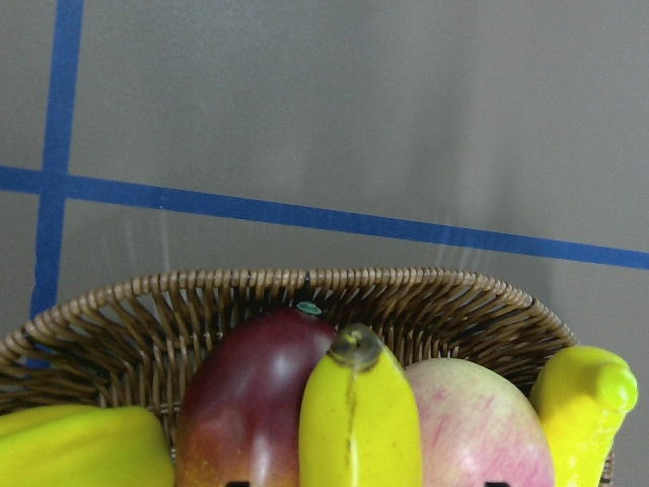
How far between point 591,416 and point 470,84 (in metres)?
0.159

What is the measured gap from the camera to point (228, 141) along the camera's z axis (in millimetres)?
211

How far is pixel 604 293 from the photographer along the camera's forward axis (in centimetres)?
27.3

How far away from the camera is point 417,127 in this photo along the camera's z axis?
0.232 meters

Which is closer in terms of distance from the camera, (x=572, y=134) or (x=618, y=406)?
(x=618, y=406)

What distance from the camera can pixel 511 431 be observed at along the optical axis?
6.95 inches

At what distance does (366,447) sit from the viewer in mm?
135

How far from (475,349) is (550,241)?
75mm

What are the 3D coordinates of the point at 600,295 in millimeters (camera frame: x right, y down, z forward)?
(161, 31, 272)

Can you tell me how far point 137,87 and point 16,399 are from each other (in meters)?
0.135

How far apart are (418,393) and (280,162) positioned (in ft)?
0.386

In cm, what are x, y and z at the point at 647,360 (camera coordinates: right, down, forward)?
(19.9, 7.3, 28.7)

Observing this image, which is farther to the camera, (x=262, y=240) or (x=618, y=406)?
(x=262, y=240)

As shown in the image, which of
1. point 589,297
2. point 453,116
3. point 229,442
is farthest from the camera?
point 589,297

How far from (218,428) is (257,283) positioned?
54mm

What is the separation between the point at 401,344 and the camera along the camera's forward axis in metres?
0.239

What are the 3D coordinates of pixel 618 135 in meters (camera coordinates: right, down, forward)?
(0.163, -0.059, 0.260)

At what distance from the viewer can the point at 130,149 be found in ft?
0.663

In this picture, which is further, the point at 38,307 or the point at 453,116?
the point at 453,116

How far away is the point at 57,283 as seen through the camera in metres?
0.203

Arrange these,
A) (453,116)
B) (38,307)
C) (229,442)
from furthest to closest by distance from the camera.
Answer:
(453,116) > (38,307) > (229,442)

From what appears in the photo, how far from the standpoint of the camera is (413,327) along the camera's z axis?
23.6cm

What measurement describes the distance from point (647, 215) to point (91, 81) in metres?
0.301
